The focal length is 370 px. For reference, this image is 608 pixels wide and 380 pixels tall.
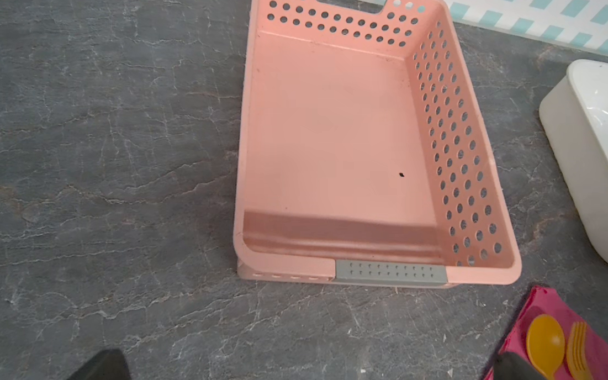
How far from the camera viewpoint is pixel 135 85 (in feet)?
1.158

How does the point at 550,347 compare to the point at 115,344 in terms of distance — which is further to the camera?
the point at 550,347

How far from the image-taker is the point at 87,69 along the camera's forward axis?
1.143 ft

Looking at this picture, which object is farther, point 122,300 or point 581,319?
point 581,319

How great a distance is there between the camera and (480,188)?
31.6cm

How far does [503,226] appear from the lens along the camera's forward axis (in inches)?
11.35

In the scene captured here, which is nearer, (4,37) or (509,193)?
(4,37)

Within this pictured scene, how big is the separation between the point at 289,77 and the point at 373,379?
28.2 centimetres

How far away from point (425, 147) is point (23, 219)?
1.210 ft

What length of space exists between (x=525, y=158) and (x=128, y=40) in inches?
18.36

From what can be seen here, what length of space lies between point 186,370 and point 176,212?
0.369 ft

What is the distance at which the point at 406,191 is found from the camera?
376 millimetres

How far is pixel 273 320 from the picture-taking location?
0.298m

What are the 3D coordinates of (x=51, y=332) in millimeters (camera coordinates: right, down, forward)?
(-171, 90, 260)

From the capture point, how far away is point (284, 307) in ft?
0.998

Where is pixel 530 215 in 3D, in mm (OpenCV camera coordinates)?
(249, 25, 407)

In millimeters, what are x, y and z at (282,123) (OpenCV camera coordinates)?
(-21, -64, 372)

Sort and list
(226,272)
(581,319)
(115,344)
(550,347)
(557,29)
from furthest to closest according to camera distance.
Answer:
(557,29), (581,319), (550,347), (226,272), (115,344)

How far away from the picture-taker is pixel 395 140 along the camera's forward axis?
401 mm

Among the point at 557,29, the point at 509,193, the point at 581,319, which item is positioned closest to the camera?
the point at 581,319

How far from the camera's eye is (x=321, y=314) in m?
0.309

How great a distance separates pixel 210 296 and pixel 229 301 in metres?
0.015

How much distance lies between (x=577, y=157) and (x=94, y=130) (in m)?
0.504
